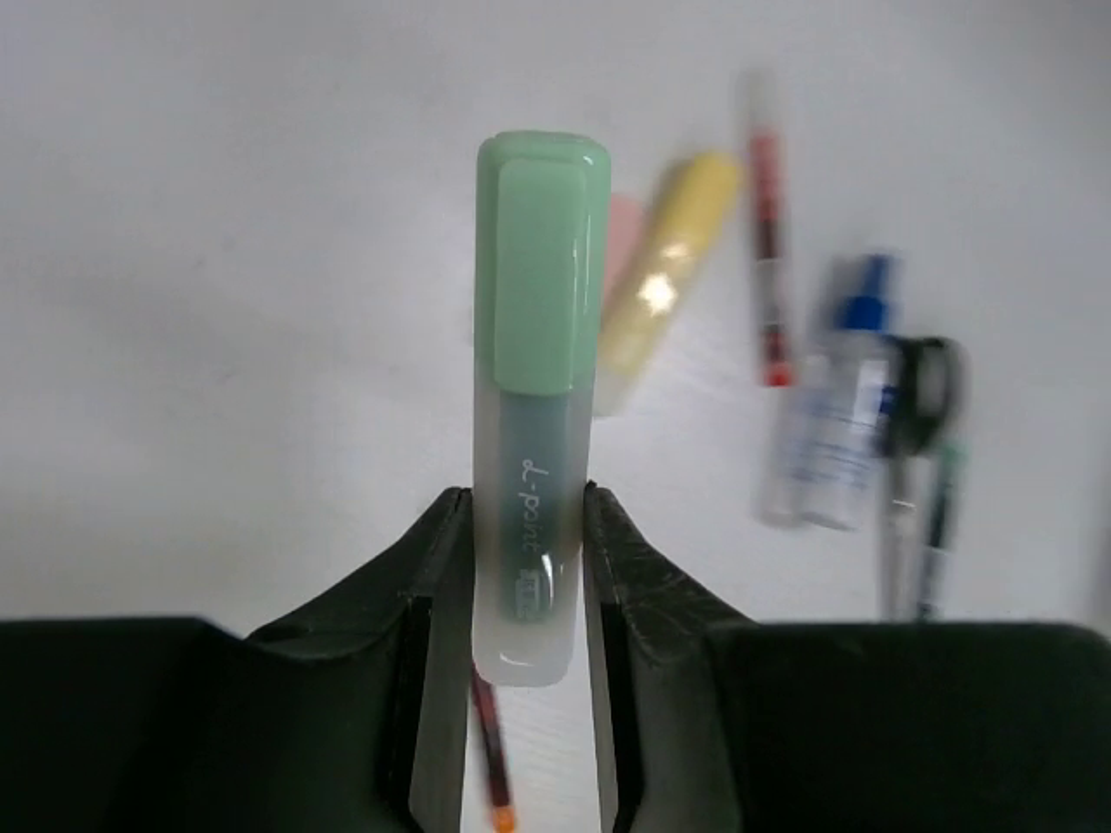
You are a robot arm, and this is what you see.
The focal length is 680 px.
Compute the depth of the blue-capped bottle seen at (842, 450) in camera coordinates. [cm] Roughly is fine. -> Around 30 cm.
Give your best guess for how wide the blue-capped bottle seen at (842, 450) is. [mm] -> About 24 mm, judging by the image.
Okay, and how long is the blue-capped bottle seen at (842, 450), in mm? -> Approximately 127 mm.
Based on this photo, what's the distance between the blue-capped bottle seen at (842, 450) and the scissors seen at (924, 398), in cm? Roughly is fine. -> Somewhere around 8 cm.
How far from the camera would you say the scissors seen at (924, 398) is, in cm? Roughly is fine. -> I'd estimate 35 cm.
